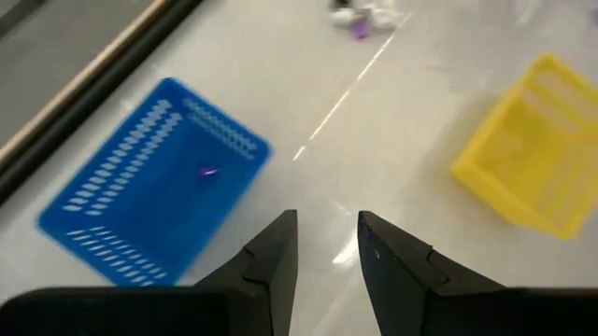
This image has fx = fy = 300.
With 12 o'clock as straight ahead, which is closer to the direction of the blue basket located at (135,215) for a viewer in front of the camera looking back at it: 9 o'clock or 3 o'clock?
3 o'clock
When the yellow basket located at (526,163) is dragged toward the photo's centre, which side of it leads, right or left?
left
